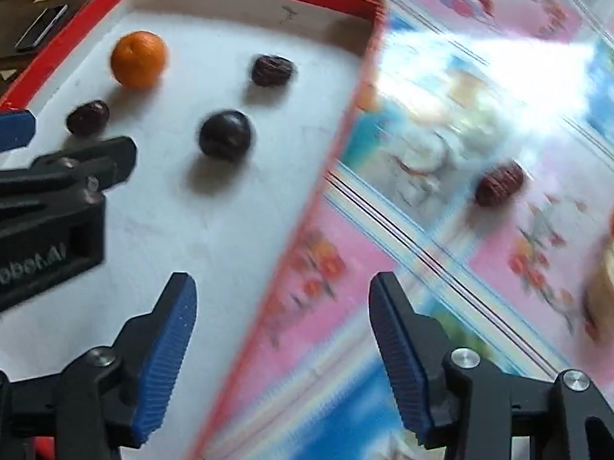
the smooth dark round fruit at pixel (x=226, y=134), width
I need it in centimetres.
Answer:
Approximately 2.6 centimetres.
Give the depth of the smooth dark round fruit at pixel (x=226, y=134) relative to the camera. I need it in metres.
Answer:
Its depth is about 0.191 metres.
